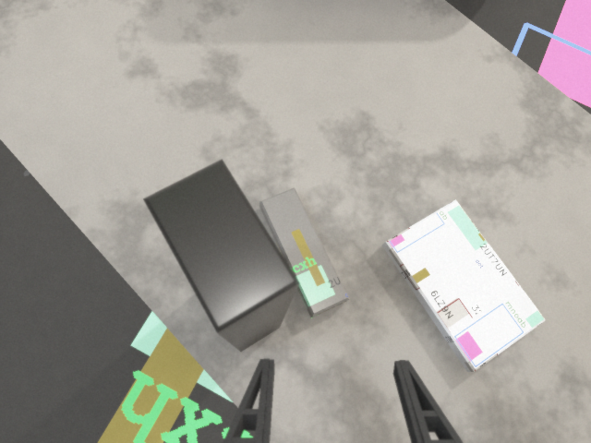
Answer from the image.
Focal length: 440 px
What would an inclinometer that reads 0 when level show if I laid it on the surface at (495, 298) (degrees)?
0
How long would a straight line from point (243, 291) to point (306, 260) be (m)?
0.094
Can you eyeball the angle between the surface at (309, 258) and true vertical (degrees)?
90
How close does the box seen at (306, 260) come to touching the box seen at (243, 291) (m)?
0.013
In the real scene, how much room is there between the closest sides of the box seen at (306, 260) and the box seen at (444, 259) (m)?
0.024
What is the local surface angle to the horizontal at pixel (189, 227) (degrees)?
0
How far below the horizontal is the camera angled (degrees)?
71
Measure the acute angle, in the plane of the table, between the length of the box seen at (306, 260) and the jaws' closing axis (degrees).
65
